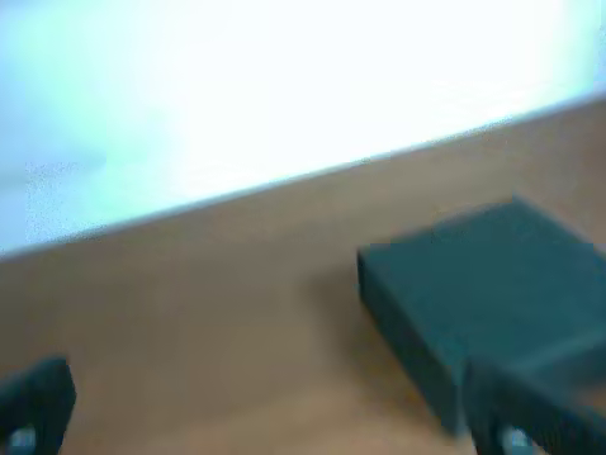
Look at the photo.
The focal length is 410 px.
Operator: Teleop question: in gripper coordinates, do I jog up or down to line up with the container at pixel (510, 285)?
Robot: down
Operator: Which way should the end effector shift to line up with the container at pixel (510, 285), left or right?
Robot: right
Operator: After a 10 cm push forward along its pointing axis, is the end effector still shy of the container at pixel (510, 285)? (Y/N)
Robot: Y
